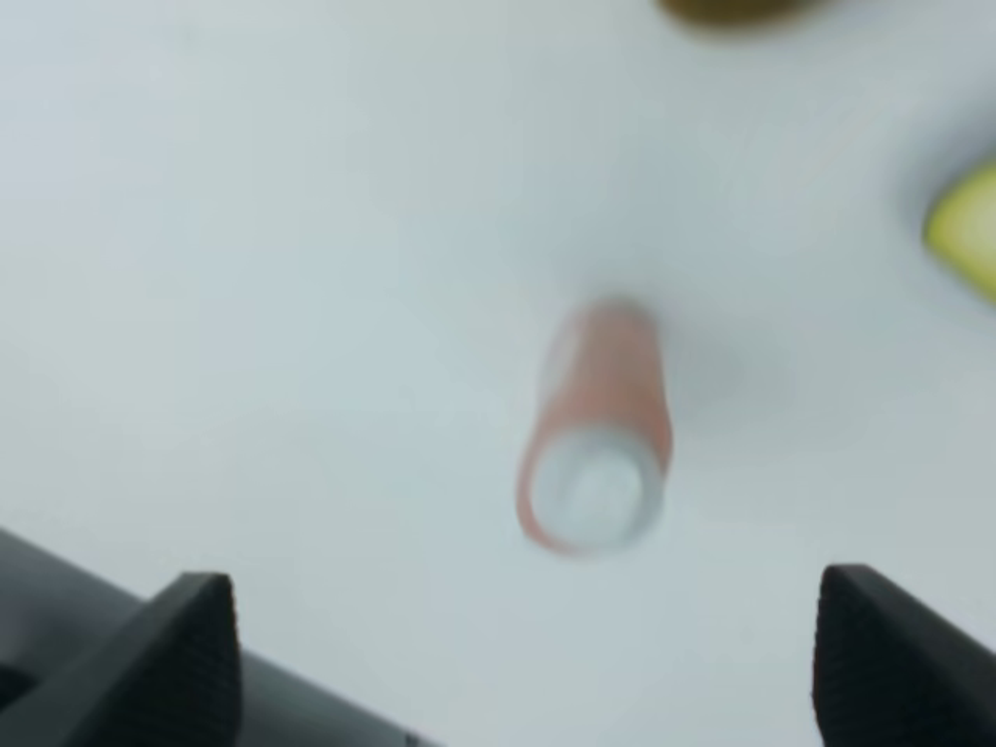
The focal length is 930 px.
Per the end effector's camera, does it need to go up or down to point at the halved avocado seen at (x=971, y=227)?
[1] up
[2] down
1
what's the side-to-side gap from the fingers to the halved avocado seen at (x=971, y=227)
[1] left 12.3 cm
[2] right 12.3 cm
2
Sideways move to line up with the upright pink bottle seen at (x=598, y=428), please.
right 1.7 cm
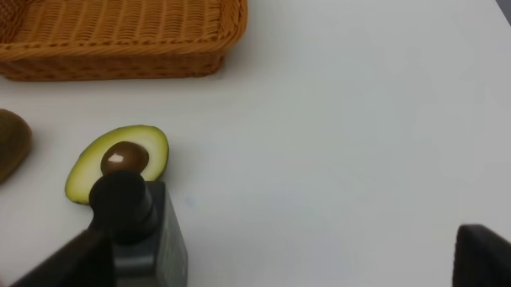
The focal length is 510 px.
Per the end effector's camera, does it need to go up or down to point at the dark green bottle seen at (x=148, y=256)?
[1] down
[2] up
1
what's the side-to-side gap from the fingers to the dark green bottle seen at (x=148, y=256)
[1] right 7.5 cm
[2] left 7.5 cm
2
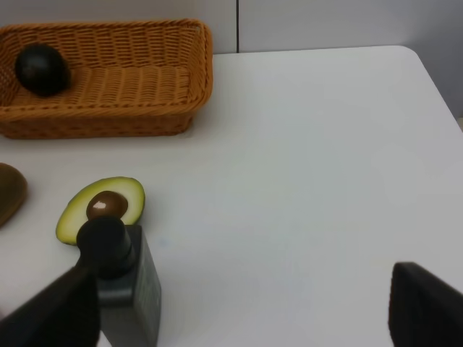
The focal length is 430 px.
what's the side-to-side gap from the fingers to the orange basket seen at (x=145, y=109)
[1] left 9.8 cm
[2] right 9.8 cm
1
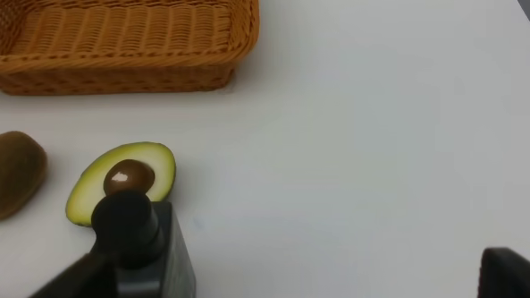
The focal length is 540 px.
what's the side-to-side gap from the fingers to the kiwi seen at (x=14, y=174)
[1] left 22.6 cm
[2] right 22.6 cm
1
